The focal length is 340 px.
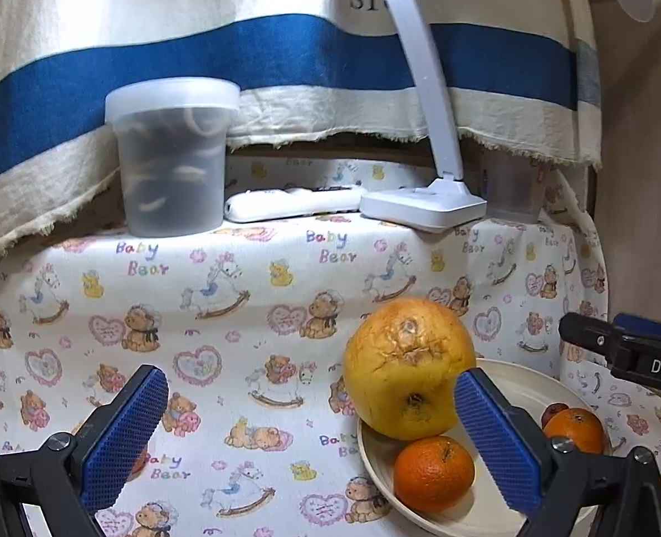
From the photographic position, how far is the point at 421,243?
0.270 m

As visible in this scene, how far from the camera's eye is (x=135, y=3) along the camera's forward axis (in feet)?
0.613

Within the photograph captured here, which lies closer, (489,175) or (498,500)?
(498,500)

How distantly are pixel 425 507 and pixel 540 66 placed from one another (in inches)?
13.73

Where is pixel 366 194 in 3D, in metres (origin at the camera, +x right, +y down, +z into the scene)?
(0.031, -0.064, 0.293)

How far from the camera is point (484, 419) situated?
87 millimetres

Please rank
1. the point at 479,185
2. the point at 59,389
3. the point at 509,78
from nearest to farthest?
the point at 59,389, the point at 509,78, the point at 479,185

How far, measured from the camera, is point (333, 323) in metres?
0.258

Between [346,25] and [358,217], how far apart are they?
0.665 ft

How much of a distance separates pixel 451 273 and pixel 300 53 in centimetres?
22.3

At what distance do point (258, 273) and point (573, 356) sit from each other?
39.5cm

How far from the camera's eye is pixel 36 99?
0.134 meters

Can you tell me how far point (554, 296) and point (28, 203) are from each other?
1.581ft

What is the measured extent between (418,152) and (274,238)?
0.851 ft

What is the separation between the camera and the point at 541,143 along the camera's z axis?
0.833 feet

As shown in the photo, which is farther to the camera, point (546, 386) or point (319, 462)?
point (546, 386)

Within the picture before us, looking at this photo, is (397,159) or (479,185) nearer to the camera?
(479,185)

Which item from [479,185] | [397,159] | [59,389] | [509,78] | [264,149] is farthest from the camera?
[397,159]

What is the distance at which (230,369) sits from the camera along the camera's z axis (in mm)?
238

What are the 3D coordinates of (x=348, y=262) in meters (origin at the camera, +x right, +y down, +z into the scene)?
(0.013, -0.005, 0.250)

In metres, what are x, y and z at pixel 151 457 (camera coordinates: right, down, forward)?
(-0.125, 0.135, 0.192)

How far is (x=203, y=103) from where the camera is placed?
0.194 meters

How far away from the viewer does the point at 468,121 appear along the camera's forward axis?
0.284 m
